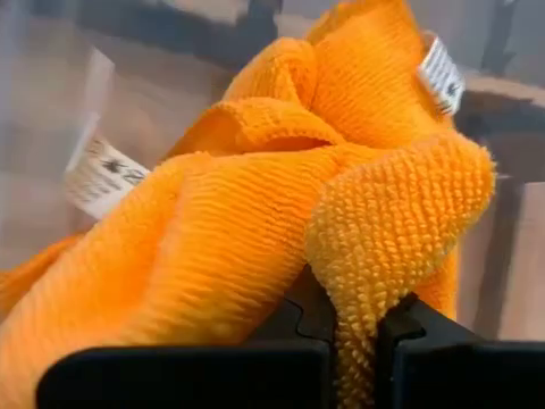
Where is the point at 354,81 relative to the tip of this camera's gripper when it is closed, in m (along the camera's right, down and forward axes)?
(0.010, -0.065, 0.028)

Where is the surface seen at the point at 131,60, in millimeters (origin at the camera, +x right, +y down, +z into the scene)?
(-90, -92, 245)

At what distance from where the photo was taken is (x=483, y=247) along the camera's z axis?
0.821ft

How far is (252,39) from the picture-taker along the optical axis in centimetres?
24.1

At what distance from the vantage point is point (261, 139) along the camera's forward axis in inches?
4.42

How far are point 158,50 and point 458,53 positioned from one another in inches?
8.19

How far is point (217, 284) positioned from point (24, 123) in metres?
0.223

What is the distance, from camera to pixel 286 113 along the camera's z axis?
117 millimetres

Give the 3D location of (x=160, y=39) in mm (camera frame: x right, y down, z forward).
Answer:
(-71, -106, 244)

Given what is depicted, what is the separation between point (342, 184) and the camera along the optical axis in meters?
0.078

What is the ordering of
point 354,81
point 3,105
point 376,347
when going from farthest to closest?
point 3,105 > point 354,81 > point 376,347

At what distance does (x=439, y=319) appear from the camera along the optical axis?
0.064 metres

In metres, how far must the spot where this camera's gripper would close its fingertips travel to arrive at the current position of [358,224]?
0.036

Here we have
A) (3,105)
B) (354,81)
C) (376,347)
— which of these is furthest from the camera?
(3,105)

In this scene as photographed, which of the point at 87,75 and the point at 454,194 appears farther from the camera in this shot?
the point at 87,75

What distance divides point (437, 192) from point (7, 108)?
265 millimetres

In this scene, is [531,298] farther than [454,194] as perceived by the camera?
Yes

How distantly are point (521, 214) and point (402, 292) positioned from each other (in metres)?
0.239

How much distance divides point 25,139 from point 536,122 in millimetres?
348

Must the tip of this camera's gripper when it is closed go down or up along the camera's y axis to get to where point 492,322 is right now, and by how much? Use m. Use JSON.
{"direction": "down", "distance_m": 0.066}

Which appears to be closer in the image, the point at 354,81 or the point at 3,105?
the point at 354,81

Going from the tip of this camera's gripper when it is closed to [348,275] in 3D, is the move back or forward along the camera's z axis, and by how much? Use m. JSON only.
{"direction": "back", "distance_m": 0.035}

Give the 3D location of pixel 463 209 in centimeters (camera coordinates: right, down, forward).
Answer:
(4.0, 0.1, 7.3)

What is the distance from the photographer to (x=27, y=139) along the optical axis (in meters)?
0.242

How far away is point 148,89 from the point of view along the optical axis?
0.246m

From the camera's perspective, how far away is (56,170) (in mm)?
243

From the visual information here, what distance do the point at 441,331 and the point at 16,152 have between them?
266 millimetres
